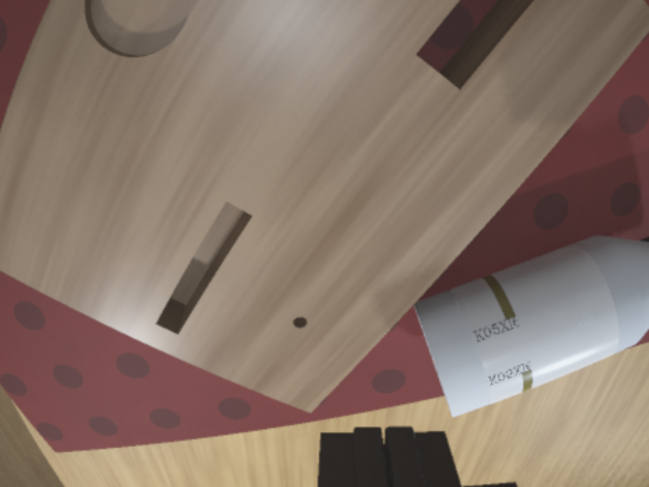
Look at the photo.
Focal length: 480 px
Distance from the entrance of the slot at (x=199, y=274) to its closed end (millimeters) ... 17
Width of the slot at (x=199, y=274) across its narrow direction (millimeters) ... 9
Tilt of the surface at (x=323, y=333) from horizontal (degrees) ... 0
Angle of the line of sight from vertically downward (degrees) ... 30
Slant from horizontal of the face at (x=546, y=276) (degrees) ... 83
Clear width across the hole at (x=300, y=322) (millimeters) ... 5
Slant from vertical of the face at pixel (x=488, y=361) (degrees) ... 61
